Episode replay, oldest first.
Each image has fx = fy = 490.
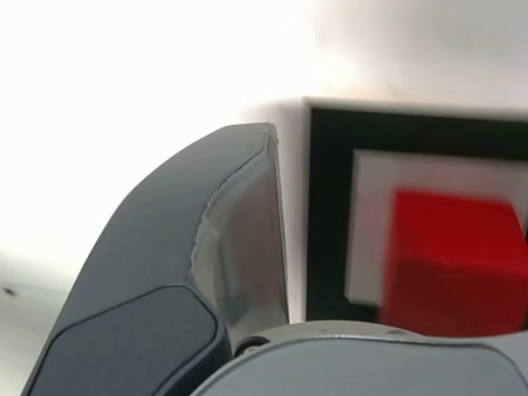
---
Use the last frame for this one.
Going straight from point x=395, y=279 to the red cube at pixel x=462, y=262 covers 2.0 cm.
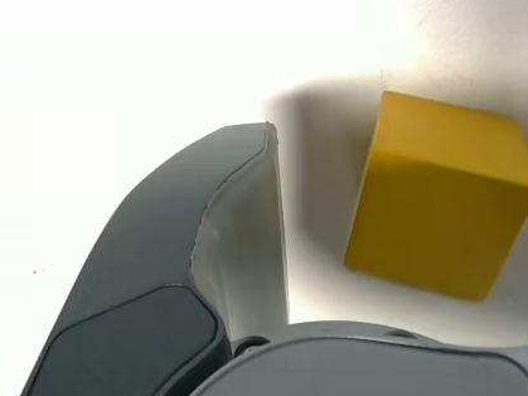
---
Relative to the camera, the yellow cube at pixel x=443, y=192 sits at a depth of 11.4 cm.
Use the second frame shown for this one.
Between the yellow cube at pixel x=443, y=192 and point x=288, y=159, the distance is 7.0 cm.
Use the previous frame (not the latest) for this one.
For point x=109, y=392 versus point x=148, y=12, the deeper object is point x=148, y=12.
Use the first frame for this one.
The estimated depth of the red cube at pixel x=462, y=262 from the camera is 14.2 cm.
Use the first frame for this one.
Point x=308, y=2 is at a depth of 14.9 cm.
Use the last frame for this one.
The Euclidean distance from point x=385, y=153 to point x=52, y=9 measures 12.8 cm.
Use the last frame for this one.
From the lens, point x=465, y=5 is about 13.1 cm away.
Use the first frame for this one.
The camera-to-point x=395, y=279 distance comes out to 14.8 cm.
